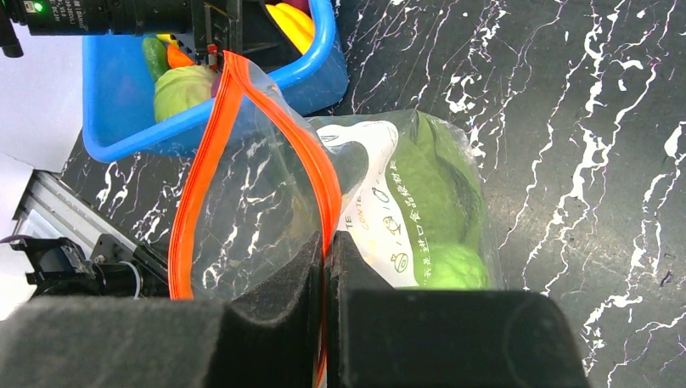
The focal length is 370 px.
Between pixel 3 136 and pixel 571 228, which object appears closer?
pixel 571 228

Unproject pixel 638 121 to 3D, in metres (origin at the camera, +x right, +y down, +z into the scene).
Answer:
(0.256, -0.062, 0.312)

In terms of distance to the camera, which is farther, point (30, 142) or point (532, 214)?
point (30, 142)

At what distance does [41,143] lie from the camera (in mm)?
631

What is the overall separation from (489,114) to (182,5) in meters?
0.288

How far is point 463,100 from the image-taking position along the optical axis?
37.5 cm

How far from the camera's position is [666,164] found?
0.300 meters

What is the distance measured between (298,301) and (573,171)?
1.089 ft

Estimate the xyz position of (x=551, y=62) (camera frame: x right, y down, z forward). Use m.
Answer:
(0.200, -0.126, 0.348)

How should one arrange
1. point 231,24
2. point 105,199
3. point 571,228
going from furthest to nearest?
point 105,199
point 571,228
point 231,24

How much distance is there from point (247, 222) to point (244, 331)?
164 millimetres

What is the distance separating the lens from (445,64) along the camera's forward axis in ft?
1.277

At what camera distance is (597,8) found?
34.0 centimetres

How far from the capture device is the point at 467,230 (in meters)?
0.284

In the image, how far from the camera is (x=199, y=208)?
8.03 inches

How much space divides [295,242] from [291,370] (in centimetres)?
12.0

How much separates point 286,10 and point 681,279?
16.39 inches

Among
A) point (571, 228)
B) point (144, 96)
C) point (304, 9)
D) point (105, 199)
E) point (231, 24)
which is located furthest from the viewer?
point (105, 199)

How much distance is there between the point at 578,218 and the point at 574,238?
0.018m

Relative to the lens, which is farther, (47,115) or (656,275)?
(47,115)

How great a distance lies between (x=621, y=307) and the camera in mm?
296

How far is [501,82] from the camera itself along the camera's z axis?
364 mm

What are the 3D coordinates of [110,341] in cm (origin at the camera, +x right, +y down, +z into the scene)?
(-2.0, 1.3, 3.1)
